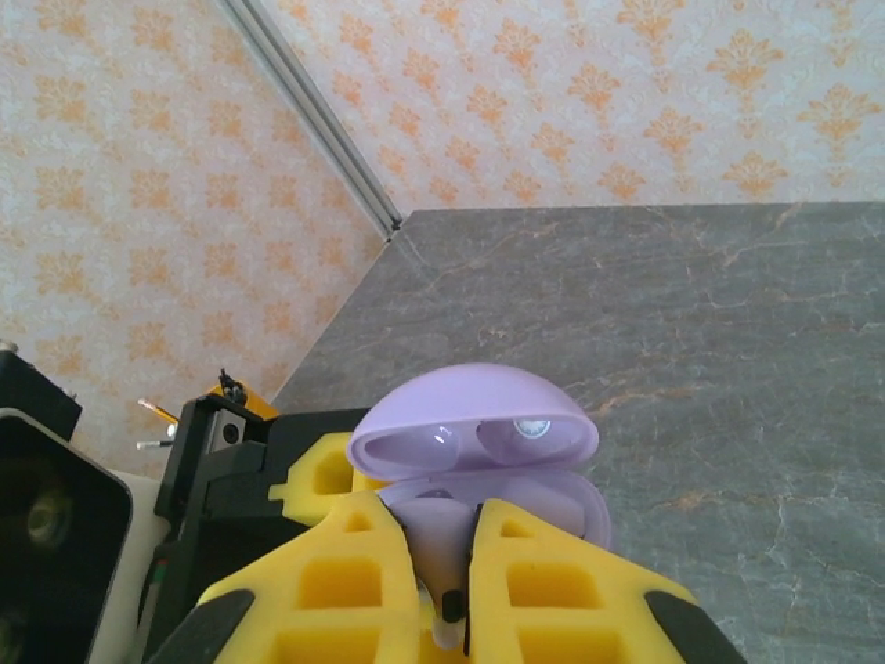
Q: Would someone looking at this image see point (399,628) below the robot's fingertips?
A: Yes.
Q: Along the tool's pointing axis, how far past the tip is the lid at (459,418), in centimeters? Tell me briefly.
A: The approach depth from the fingertips to the lid at (459,418) is about 1.2 cm.
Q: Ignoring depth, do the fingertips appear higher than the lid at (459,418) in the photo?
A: No.
